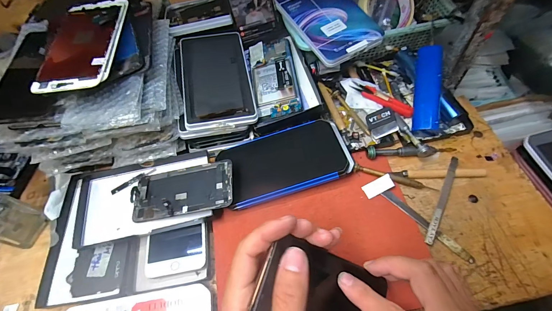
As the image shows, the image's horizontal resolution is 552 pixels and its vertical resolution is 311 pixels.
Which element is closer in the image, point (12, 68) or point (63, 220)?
point (12, 68)

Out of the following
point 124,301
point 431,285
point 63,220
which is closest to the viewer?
point 431,285

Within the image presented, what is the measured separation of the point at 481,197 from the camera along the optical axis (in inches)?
14.23

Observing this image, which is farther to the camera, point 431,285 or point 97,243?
point 97,243

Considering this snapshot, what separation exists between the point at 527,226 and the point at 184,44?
1.744 feet

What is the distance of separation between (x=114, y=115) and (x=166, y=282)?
0.205 meters

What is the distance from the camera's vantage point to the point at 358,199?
37.1 centimetres

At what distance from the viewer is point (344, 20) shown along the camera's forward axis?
42.2 centimetres

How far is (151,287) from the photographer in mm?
337

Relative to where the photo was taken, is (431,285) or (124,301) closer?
(431,285)

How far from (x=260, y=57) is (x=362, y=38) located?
0.159 meters

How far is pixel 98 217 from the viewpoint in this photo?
37.4 centimetres

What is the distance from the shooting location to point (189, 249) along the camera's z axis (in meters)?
0.352

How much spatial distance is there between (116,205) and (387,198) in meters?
0.362

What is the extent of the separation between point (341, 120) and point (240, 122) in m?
0.156

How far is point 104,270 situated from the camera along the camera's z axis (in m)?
0.355

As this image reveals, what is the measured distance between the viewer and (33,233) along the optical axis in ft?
1.265

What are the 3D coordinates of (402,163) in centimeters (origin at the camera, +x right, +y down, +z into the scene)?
(17.9, 1.2, 39.8)

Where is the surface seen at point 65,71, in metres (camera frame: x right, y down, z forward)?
(-0.227, -0.091, 0.303)

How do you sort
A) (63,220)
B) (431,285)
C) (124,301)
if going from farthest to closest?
(63,220)
(124,301)
(431,285)

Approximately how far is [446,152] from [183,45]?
1.396 feet

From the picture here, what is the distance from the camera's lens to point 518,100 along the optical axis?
0.518 meters

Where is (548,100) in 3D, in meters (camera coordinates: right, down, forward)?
(0.507, -0.101, 0.522)
